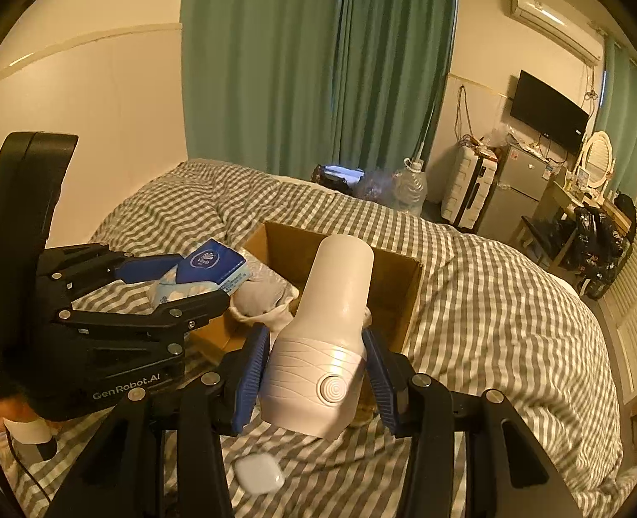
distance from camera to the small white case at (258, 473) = 19.4 centimeters
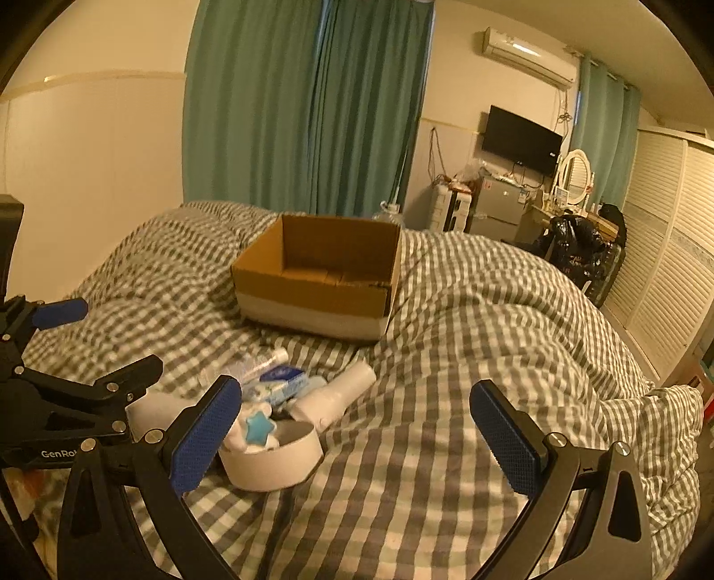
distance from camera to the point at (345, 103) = 196.3 centimeters
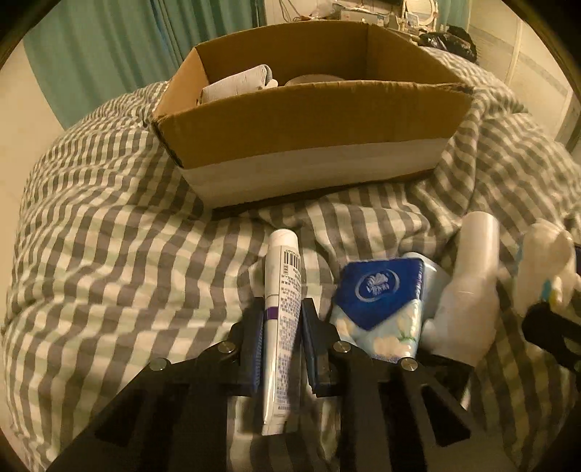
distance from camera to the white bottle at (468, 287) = 9.5 centimeters
